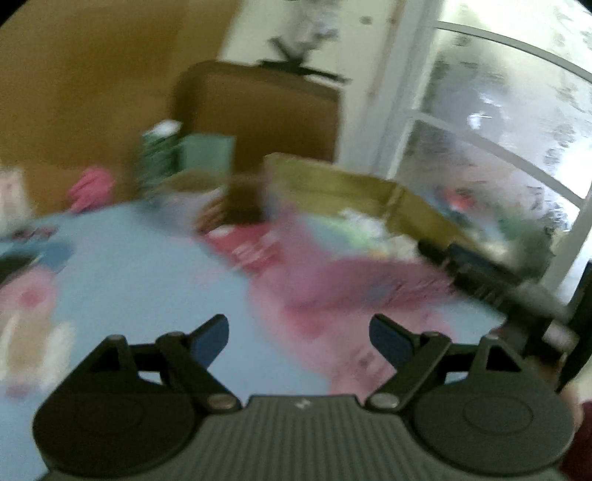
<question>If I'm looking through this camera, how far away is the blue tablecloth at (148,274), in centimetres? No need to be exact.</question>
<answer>about 25 cm</answer>
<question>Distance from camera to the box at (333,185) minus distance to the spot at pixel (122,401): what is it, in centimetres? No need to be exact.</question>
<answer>about 49 cm</answer>
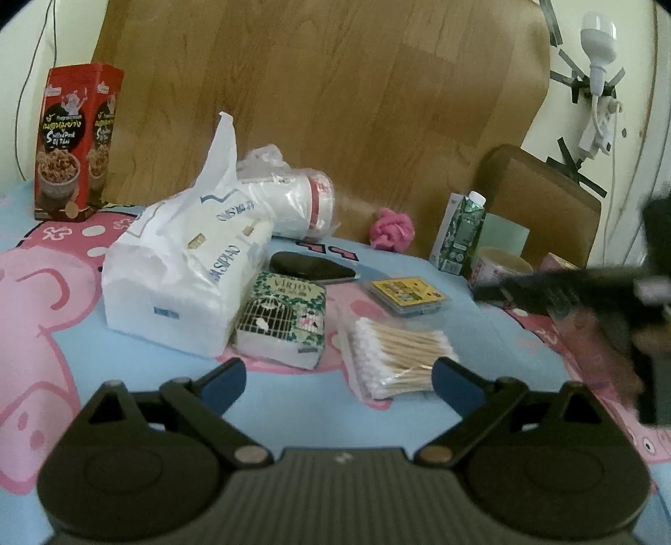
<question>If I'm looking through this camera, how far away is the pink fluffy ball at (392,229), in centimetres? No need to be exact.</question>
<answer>about 43 cm</answer>
